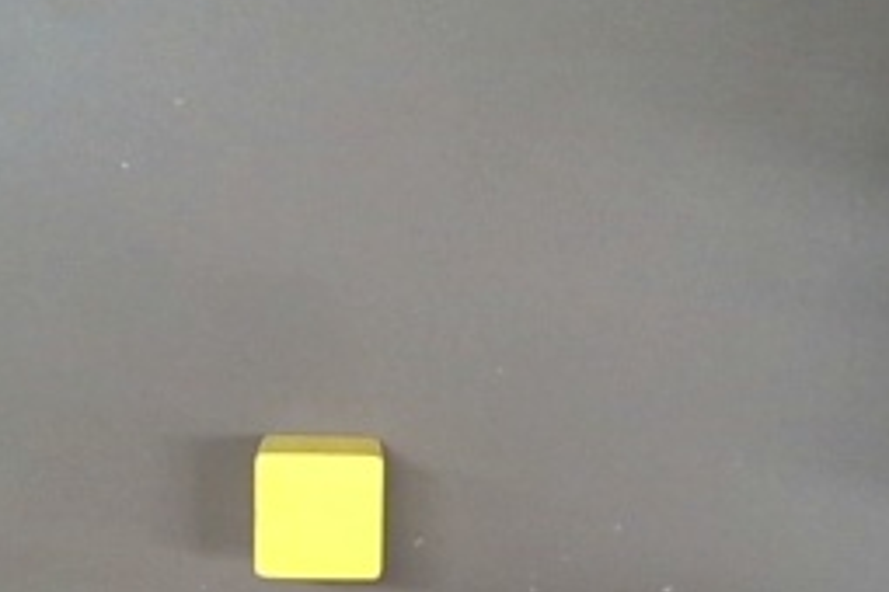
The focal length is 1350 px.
Do you know how wide the block is?
A: 5.1 centimeters
B: 2.8 centimeters
A
